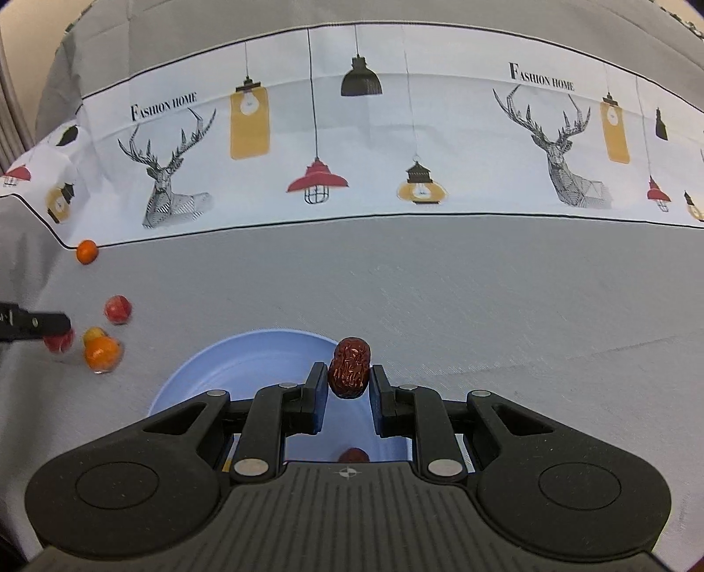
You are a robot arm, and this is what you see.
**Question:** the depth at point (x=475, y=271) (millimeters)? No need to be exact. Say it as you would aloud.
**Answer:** three hundred nineteen millimetres

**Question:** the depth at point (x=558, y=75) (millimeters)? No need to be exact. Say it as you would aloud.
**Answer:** three hundred sixty-three millimetres

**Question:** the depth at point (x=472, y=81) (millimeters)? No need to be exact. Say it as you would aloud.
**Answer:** three hundred eighty-three millimetres

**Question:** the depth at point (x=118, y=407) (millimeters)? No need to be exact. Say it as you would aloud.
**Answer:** two hundred thirty-eight millimetres

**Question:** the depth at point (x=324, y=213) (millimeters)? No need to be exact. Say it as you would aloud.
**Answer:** three hundred ninety-three millimetres

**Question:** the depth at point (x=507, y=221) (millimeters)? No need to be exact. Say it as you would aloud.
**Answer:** three hundred sixty-eight millimetres

